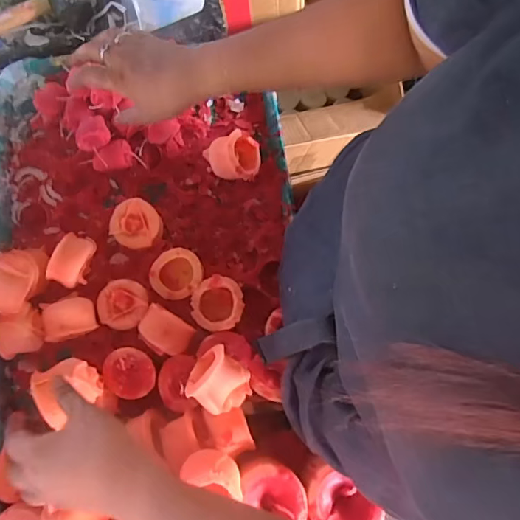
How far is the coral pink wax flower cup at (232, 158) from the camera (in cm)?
53.8
